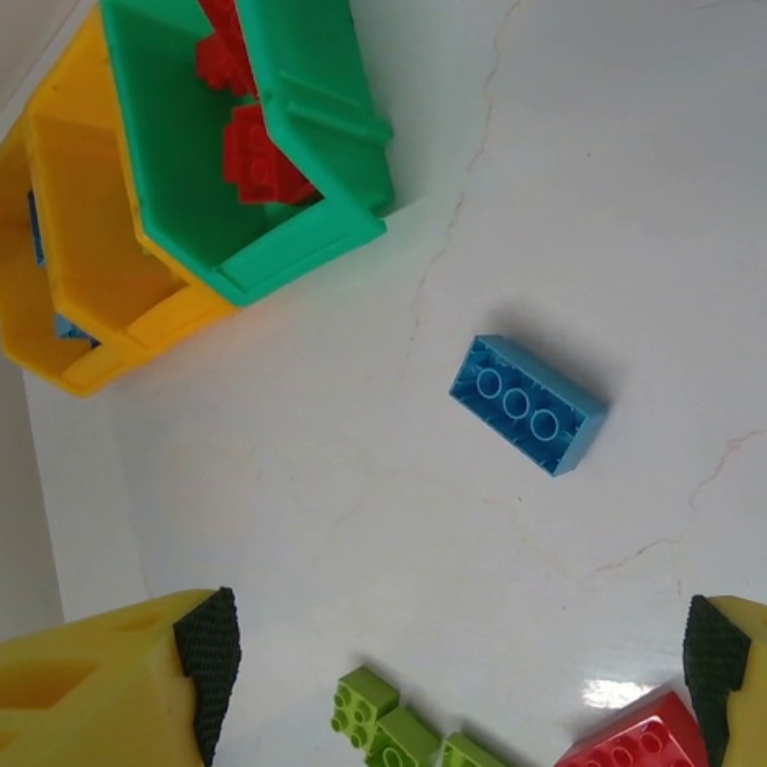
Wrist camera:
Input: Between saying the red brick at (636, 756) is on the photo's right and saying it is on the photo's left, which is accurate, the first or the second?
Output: The first.
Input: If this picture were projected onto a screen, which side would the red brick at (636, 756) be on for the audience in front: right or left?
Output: Right.
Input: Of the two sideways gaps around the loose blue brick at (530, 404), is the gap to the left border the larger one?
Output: Yes.
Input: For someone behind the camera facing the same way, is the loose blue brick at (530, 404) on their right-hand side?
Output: Yes.
